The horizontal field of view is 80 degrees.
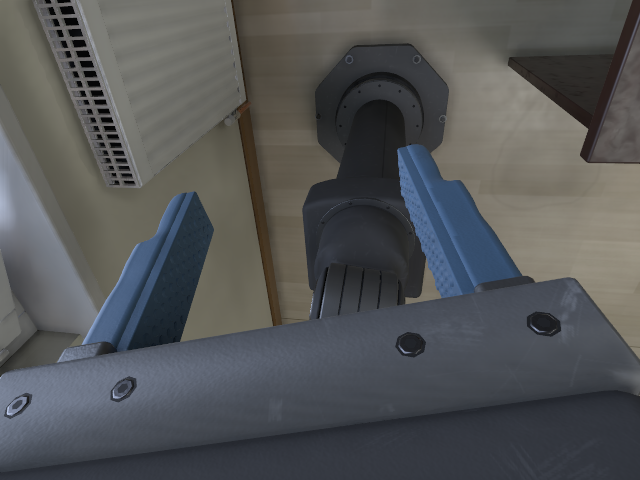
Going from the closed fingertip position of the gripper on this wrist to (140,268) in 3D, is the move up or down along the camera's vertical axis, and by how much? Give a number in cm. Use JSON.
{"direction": "down", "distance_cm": 2.8}

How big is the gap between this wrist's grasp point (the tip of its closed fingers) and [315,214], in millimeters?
509

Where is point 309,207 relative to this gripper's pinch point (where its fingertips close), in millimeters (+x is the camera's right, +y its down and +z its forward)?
(-10, -36, 504)

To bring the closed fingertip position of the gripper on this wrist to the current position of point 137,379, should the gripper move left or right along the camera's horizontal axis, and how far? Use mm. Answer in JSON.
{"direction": "left", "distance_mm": 25}

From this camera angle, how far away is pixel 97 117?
0.624 meters

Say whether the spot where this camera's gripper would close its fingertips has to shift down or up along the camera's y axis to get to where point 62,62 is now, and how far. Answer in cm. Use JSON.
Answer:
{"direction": "up", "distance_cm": 25.1}

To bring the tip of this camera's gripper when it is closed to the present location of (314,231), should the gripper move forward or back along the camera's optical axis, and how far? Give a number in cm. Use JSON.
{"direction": "forward", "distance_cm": 52.9}

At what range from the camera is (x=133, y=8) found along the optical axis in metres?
0.652

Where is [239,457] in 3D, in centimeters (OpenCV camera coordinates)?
(-1.1, 3.0, 5.4)

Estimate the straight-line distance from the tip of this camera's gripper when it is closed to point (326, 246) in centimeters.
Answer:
43.2

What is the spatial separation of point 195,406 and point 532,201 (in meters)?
1.650

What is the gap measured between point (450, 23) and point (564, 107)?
55.5cm

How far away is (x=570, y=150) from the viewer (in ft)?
4.419

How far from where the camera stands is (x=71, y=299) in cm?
64.4

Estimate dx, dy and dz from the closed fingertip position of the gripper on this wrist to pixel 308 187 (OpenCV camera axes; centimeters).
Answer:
(-4.0, -19.9, 144.1)

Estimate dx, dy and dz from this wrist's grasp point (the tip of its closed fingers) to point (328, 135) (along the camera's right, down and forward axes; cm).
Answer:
(3.9, -36.4, 125.6)

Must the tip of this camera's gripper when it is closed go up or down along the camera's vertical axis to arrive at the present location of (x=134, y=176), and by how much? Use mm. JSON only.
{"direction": "up", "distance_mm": 93}

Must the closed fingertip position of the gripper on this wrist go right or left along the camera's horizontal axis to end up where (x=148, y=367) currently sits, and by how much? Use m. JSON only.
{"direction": "left", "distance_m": 0.023}

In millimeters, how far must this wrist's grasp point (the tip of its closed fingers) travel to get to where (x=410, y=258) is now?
557

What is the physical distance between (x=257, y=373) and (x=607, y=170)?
1.682 m
